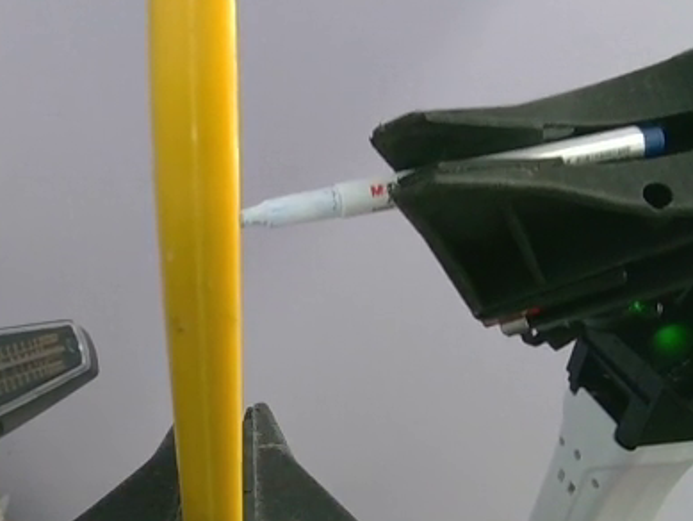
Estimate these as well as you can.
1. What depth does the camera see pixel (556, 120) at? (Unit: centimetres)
~21.1 cm
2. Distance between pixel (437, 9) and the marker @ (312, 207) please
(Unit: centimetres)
~60.4 cm
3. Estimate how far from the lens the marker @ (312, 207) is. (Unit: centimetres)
~19.7 cm
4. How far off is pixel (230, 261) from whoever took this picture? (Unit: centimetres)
~6.6 cm
